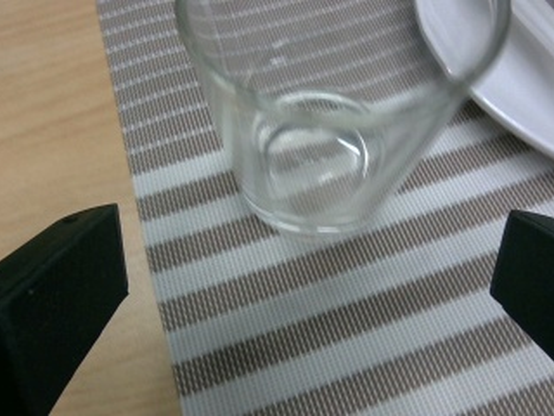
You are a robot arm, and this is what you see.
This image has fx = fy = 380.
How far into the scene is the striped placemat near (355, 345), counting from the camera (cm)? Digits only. 13.3
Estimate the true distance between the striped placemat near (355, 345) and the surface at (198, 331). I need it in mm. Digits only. 57
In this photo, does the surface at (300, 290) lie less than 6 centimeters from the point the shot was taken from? No.
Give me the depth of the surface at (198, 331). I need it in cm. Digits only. 13.6
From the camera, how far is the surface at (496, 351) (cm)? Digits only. 13.1
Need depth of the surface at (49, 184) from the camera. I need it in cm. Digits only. 16.1
